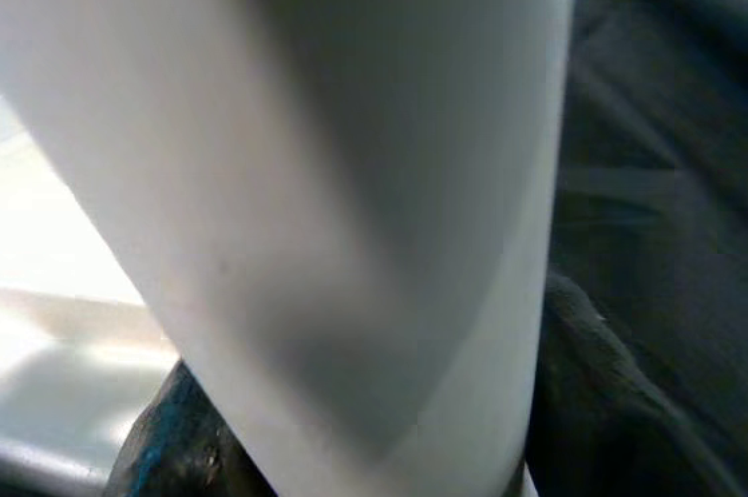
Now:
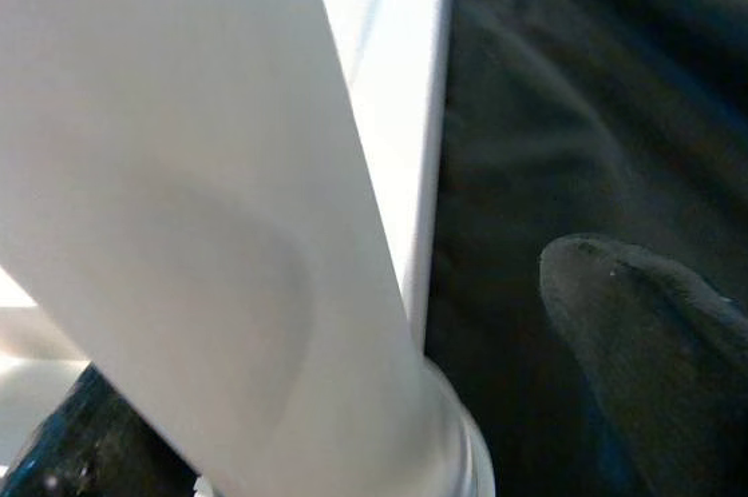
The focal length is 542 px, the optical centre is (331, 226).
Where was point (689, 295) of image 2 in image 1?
on the gripper
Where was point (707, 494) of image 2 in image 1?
on the gripper
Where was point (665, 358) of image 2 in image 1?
on the gripper
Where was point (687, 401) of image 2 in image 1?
on the gripper
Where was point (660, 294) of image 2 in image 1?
on the gripper
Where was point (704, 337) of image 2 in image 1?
on the gripper
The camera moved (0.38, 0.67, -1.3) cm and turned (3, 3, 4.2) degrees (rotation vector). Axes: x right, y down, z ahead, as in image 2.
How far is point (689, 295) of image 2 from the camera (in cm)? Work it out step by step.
Same point in image 1: it moves with the camera, so can't triangulate
Depth ≈ 7.1 cm
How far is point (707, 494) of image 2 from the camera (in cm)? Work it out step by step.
Same point in image 1: it moves with the camera, so can't triangulate
Depth ≈ 6.4 cm
